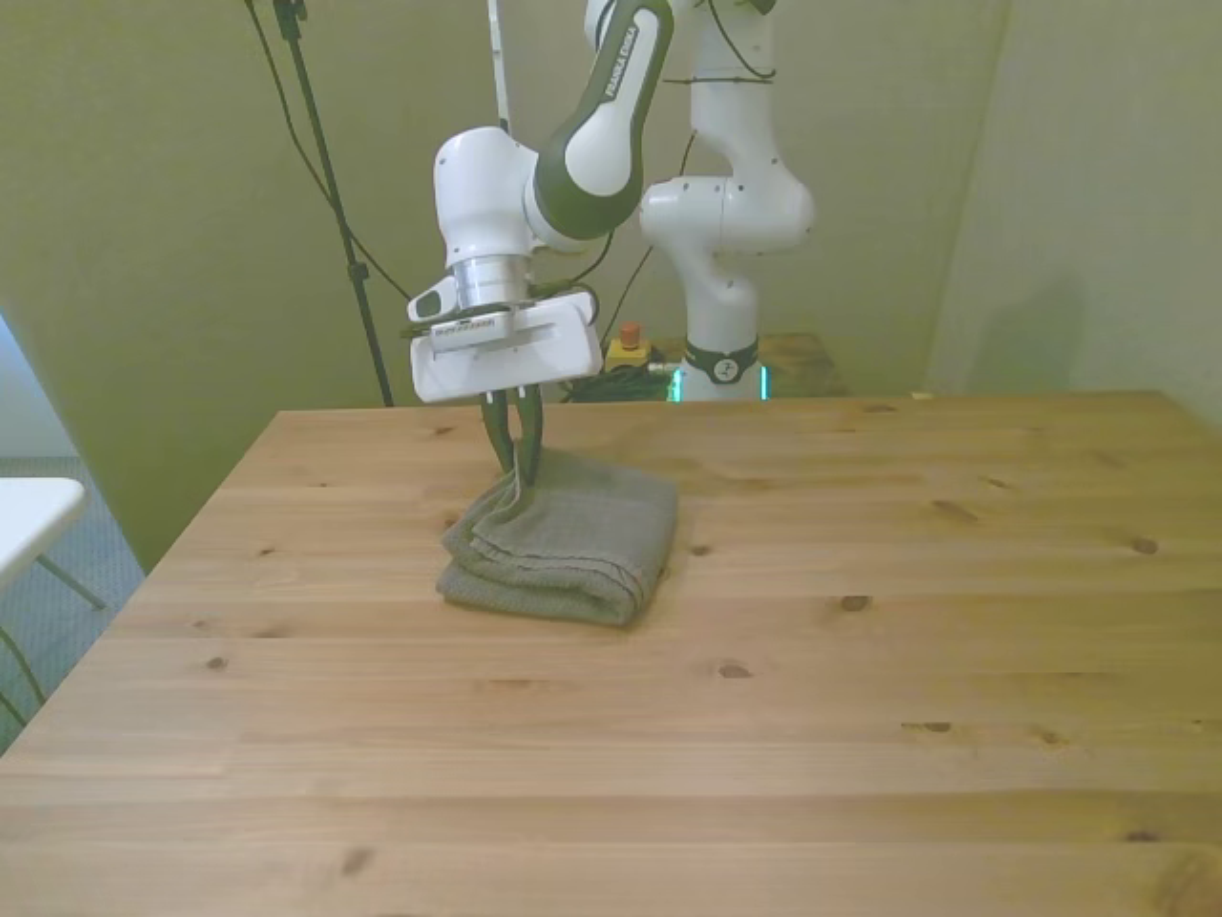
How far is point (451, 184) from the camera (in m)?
0.716
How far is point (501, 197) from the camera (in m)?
0.721
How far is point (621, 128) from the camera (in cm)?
67.8
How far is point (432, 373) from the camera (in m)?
0.775
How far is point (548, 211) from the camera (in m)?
0.677
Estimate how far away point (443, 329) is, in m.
0.755
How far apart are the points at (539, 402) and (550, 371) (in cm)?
4.2
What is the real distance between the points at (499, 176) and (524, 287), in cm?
10.6
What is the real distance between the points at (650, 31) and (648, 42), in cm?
1.3
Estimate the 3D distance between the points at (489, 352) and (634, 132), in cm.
24.8
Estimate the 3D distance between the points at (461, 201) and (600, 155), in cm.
14.6
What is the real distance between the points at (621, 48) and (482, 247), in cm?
22.1
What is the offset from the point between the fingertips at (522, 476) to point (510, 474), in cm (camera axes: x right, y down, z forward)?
-1.2, -0.2, 0.3
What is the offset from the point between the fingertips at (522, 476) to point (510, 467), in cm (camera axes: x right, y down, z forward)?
-1.2, -1.0, 0.5
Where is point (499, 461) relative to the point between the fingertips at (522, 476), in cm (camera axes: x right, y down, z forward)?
-2.3, -1.6, -0.6
